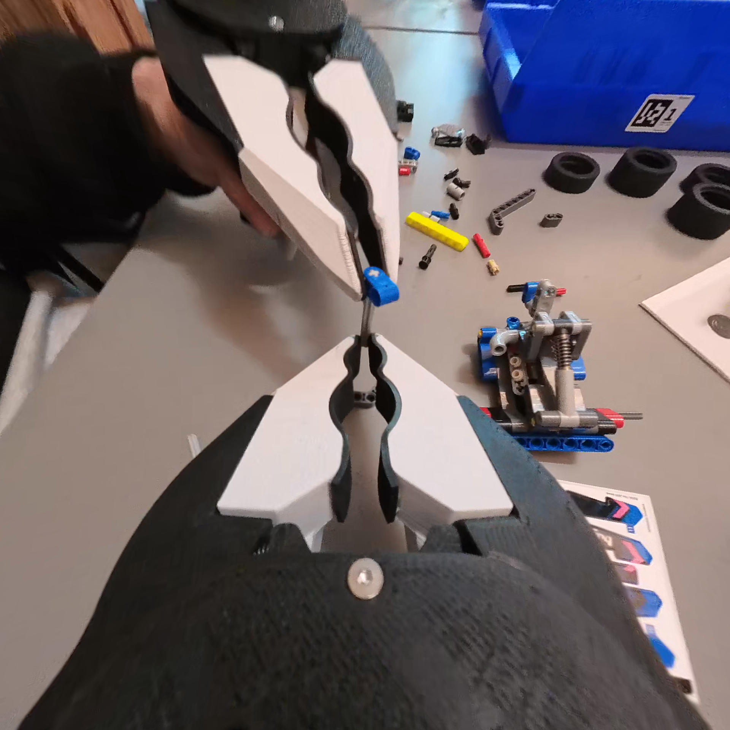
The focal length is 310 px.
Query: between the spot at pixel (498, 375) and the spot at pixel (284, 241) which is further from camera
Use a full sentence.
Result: Of the spot at pixel (498, 375) and the spot at pixel (284, 241), the one with the larger depth is the spot at pixel (284, 241).
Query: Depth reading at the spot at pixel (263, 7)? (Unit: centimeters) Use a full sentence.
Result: The photo places the spot at pixel (263, 7) at a depth of 12.1 cm.
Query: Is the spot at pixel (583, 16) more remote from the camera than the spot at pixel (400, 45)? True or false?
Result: false
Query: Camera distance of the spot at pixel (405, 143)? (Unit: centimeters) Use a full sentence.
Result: The distance between the lens and the spot at pixel (405, 143) is 31.8 cm.
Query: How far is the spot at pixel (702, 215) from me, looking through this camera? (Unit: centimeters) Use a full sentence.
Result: The distance from the camera to the spot at pixel (702, 215) is 24.3 cm.
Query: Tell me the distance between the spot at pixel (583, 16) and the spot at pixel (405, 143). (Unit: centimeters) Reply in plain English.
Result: Straight-line distance, the spot at pixel (583, 16) to the spot at pixel (405, 143): 15.4 cm.
